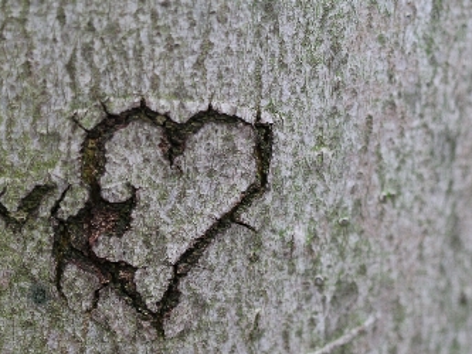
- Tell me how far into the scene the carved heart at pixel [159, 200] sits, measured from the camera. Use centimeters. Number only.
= 39.4
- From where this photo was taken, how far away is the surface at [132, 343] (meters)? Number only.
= 0.401
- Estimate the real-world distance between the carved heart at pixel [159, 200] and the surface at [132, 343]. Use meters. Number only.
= 0.060
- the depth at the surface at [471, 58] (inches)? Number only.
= 18.0
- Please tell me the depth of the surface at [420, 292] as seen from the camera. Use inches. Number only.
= 18.3
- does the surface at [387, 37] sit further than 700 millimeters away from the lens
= No
